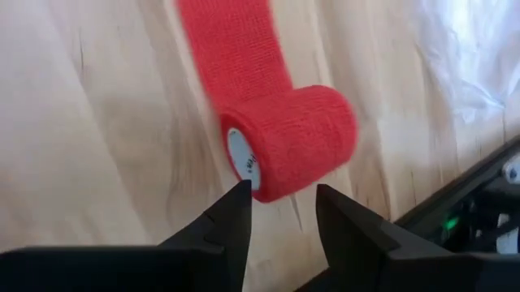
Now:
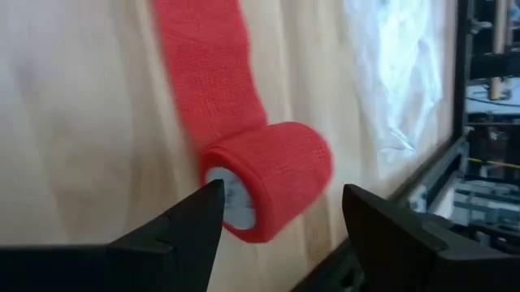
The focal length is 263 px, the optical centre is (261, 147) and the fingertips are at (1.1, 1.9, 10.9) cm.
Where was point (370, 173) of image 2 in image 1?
[444, 135]
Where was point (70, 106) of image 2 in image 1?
[116, 89]
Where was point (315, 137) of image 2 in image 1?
[338, 101]
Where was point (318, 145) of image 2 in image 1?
[340, 110]
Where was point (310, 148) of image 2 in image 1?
[329, 112]
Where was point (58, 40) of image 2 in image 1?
[100, 34]
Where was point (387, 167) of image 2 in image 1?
[466, 128]
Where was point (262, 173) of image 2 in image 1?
[269, 135]
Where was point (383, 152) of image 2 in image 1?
[459, 112]
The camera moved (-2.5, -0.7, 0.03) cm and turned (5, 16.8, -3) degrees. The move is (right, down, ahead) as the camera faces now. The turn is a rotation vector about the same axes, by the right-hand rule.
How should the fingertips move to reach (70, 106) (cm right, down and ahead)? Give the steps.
Same point in image 1: (116, 89)
Lens distortion: small
Without the rotation = (116, 89) rotated by (-5, -16.8, 3) degrees = (0, 90)
Disparity in x = 0 − 70 = -70 px
Pixels from centre = 0 − 261 = -261 px
Depth = (focal length × move right − pixels from centre × move ahead) ÷ disparity = (263 × (-2.5) − (-261) × 0.03) ÷ (-70) = (-657.5 − (-7.83)) ÷ (-70) = -649.67 ÷ (-70) = 9.3 cm
Right of the camera = (x − centre x) × depth ÷ focal length = (70 − 261) × 9.3 ÷ 263 = -6.8 cm
Down from the camera = (y − centre y) × depth ÷ focal length = (106 − 147) × 9.3 ÷ 263 = -1.4 cm
From the fingertips = (right, down, depth) − fingertips = (-6.8, -1.4, 9.3) − (1.1, 1.9, 10.9) = (-7.9, -3.3, -1.6) cm
If I closed now, would that point be between the fingertips? no
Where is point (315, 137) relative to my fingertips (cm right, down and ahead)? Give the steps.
Same point in image 1: (338, 101)
Lens distortion: small
Without the rotation = (338, 101) rotated by (-5, -16.8, 3) degrees = (260, 128)
Disparity in x = 260 − 315 = -55 px
Pixels from centre = 260 − 261 = -1 px
Depth = (focal length × move right − pixels from centre × move ahead) ÷ disparity = (263 × (-2.5) − (-1) × 0.03) ÷ (-55) = (-657.5 − (-0.03)) ÷ (-55) = -657.47 ÷ (-55) = 12.0 cm
Right of the camera = (x − centre x) × depth ÷ focal length = (315 − 261) × 12.0 ÷ 263 = 2.5 cm
Down from the camera = (y − centre y) × depth ÷ focal length = (137 − 147) × 12.0 ÷ 263 = -0.5 cm
From the fingertips = (right, down, depth) − fingertips = (2.5, -0.5, 12.0) − (1.1, 1.9, 10.9) = (1.4, -2.4, 1.1) cm
If I closed now, would that point be between the fingertips? no
